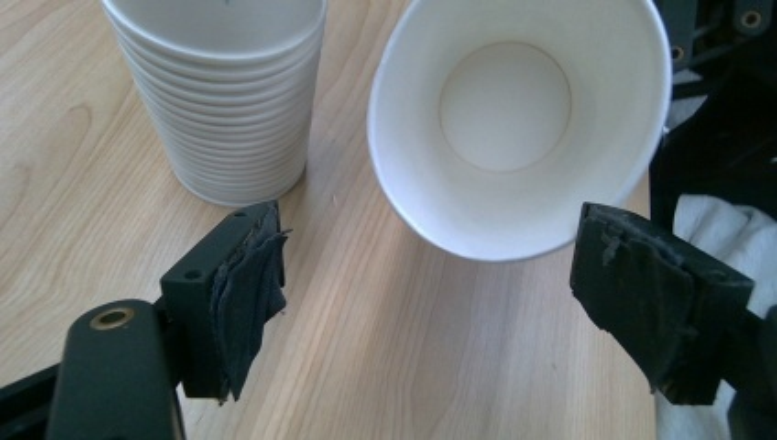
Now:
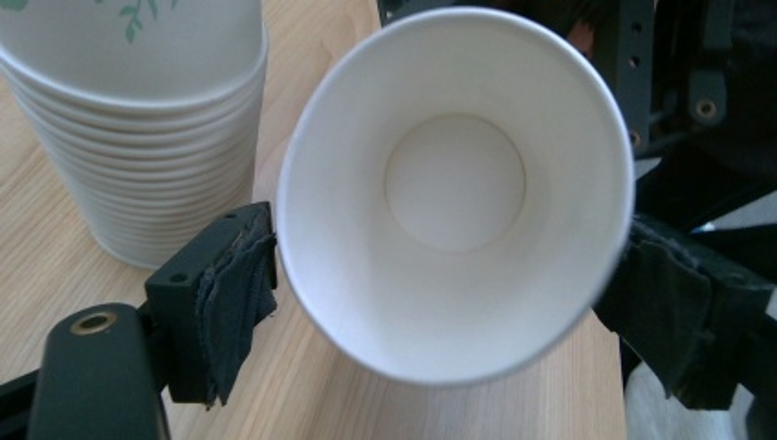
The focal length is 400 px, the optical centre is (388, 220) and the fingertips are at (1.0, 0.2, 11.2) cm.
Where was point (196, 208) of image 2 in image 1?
[270, 148]
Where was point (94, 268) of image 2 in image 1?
[182, 206]
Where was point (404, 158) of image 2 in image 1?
[457, 88]
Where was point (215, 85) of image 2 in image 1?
[285, 37]
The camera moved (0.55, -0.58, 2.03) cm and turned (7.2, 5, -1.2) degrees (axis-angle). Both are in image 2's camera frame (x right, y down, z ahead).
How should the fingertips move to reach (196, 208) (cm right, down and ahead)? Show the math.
Match in image 1: (270, 148)
Lens distortion: small
Corrected for the turn = (270, 148) rotated by (-7.2, -5, 1.2) degrees = (234, 195)
Parallax in x = 234 − 196 = 38 px
Pixels from centre = 234 − 388 = -154 px
Depth = (focal length × move right − pixels from centre × move ahead) ÷ parallax = (400 × 0.55 − (-154) × 2.03) ÷ 38 = (220 − (-312.62)) ÷ 38 = 532.62 ÷ 38 = 14.0 cm
Right of the camera = (x − centre x) × depth ÷ focal length = (196 − 388) × 14.0 ÷ 400 = -6.7 cm
Down from the camera = (y − centre y) × depth ÷ focal length = (208 − 220) × 14.0 ÷ 400 = -0.4 cm
From the fingertips = (right, down, depth) − fingertips = (-6.7, -0.4, 14.0) − (1.0, 0.2, 11.2) = (-7.7, -0.6, 2.8) cm
Between the fingers? no
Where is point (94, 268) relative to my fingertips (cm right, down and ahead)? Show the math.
Match in image 1: (182, 206)
Lens distortion: small
Corrected for the turn = (182, 206) rotated by (-7.2, -5, 1.2) degrees = (135, 252)
Parallax in x = 135 − 94 = 41 px
Pixels from centre = 135 − 388 = -253 px
Depth = (focal length × move right − pixels from centre × move ahead) ÷ parallax = (400 × 0.55 − (-253) × 2.03) ÷ 41 = (220 − (-513.59)) ÷ 41 = 733.59 ÷ 41 = 17.9 cm
Right of the camera ≈ -13.3 cm
Down from the camera ≈ 2.2 cm
From the fingertips = (right, down, depth) − fingertips = (-13.3, 2.2, 17.9) − (1.0, 0.2, 11.2) = (-14.3, 2.0, 6.7) cm
Between the fingers? no
